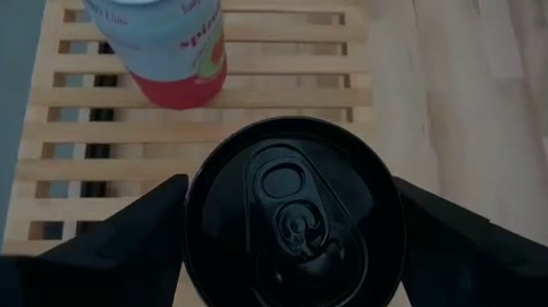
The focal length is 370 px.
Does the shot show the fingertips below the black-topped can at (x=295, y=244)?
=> No.
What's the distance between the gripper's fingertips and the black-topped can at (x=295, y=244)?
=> Approx. 2.6 centimetres.
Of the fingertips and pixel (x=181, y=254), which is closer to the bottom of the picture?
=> Pixel (x=181, y=254).
